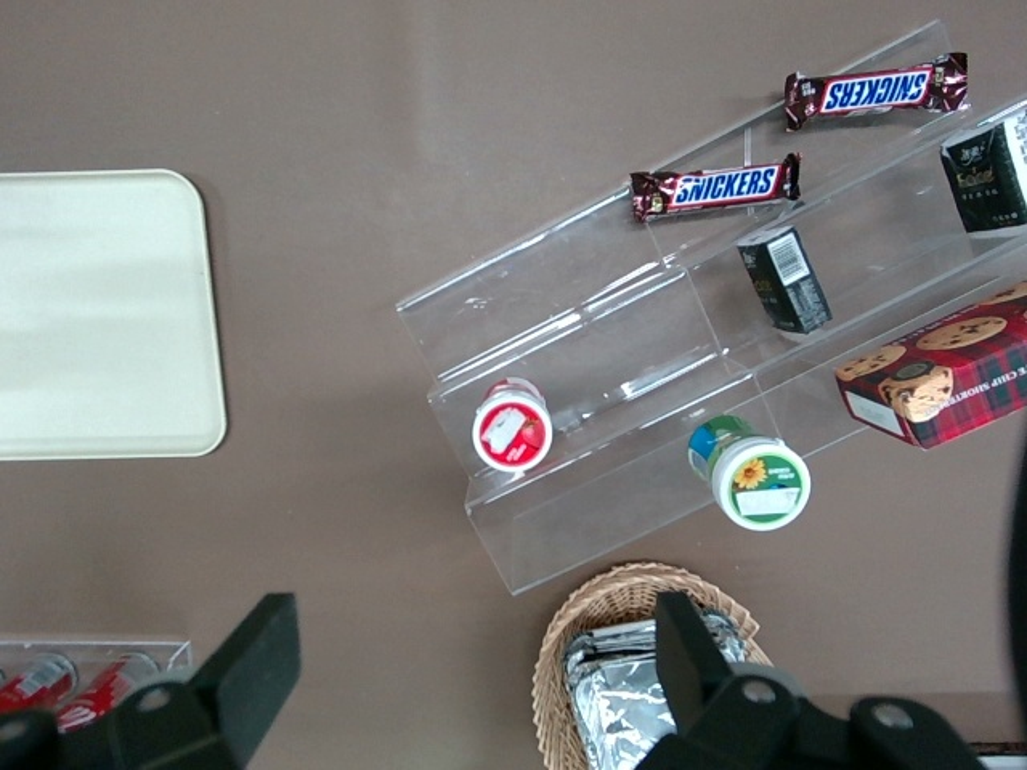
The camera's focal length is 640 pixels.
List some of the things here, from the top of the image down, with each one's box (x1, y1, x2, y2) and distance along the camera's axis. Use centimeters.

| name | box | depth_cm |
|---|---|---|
| clear plastic bin | [398, 103, 1027, 594] | 56.1 |
| Snickers bar | [631, 154, 801, 221] | 50.2 |
| small black box | [737, 228, 831, 334] | 42.5 |
| white round container | [472, 377, 554, 472] | 40.6 |
| white round container | [690, 415, 812, 531] | 35.2 |
| wicker basket | [533, 563, 770, 770] | 58.7 |
| silver foil package | [565, 610, 746, 770] | 52.4 |

